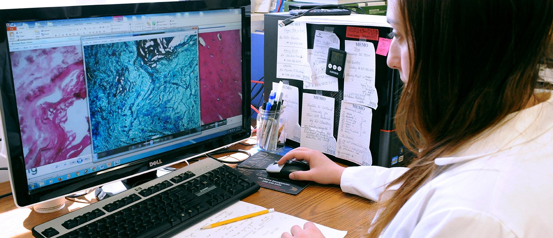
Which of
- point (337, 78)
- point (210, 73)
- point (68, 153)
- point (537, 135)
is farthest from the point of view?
point (337, 78)

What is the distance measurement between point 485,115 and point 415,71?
0.11m

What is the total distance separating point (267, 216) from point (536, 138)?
522 mm

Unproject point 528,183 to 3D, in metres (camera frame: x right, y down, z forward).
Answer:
(0.29, 0.07, 0.52)

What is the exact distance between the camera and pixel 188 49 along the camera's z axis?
38.6 inches

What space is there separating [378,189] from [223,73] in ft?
1.46

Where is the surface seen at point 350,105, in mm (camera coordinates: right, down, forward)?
(200, -37, 1234)

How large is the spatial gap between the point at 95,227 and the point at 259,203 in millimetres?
340

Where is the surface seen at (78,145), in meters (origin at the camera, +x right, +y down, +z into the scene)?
(-0.37, 0.05, 0.84)

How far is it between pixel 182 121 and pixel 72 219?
0.31 meters

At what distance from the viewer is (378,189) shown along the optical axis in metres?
1.02

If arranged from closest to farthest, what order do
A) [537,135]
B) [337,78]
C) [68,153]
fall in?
1. [537,135]
2. [68,153]
3. [337,78]

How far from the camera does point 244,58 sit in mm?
1105

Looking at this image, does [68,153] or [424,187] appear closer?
[424,187]

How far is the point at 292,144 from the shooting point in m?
1.39

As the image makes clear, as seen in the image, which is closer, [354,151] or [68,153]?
[68,153]

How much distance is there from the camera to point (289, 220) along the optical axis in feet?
2.98

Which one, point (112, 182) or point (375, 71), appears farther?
point (375, 71)

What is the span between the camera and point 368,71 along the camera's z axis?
1185 mm

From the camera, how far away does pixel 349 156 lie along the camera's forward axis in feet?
4.11

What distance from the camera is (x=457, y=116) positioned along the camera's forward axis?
64 centimetres

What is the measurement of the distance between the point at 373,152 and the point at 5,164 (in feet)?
3.09

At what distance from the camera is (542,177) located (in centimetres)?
53
